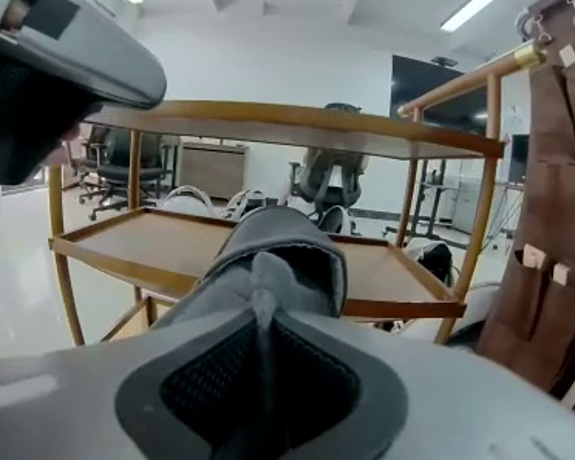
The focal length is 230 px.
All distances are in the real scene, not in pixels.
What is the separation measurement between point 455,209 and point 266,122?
3742 mm

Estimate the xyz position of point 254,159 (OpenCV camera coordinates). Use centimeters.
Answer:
(-42.4, -89.9, 286.3)

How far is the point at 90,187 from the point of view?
7.343ft

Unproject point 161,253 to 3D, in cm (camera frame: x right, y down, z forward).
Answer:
(-20.9, 4.5, 36.1)

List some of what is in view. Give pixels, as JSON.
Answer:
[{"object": "slipper", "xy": [277, 252]}]

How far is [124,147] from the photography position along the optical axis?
1.75 m

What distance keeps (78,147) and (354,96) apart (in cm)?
358.5

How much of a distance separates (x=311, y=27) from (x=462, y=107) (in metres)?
2.18

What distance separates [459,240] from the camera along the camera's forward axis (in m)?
2.46

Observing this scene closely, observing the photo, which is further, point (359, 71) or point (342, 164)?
point (359, 71)

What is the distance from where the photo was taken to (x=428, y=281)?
0.36 metres

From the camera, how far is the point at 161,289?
11.16 inches

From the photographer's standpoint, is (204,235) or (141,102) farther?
(204,235)

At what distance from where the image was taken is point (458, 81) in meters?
0.29

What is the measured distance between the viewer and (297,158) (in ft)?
9.44

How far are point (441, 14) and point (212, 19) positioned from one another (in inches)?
121.69

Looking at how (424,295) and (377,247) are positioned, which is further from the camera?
(377,247)

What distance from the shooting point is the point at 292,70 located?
8.387ft
